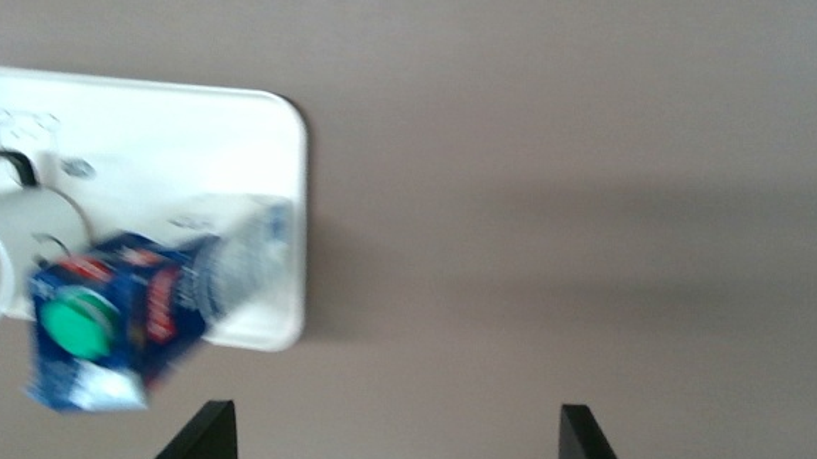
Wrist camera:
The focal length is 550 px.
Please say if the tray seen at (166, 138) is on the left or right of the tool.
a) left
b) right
a) left
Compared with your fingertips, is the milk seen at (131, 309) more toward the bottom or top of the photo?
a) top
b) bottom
a) top
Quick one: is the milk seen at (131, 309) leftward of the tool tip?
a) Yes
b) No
a) Yes
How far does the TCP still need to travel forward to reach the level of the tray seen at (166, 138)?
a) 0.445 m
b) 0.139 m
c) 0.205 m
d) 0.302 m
d) 0.302 m
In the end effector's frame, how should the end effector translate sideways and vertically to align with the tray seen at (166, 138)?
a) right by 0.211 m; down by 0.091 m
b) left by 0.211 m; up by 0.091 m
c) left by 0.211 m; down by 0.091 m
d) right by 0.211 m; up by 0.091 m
b) left by 0.211 m; up by 0.091 m
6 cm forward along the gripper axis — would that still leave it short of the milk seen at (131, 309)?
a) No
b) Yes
b) Yes
